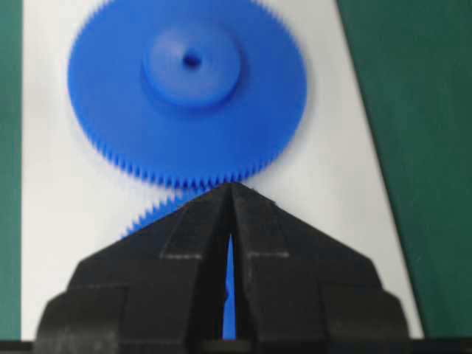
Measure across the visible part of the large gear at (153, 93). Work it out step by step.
Real span: about 15.6 cm
Opposite edges: (69, 93), (305, 93)
Span in pixels = 305 - 69 = 236 px
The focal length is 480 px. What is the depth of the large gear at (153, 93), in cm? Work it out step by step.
Depth = focal length * real span / span in pixels = 480 * 15.6 / 236 = 31.7 cm
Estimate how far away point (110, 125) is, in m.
0.30
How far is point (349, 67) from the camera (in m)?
0.36
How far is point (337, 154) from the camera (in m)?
0.33
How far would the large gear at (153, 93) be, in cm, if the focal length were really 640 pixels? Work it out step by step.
Depth = focal length * real span / span in pixels = 640 * 15.6 / 236 = 42.3 cm
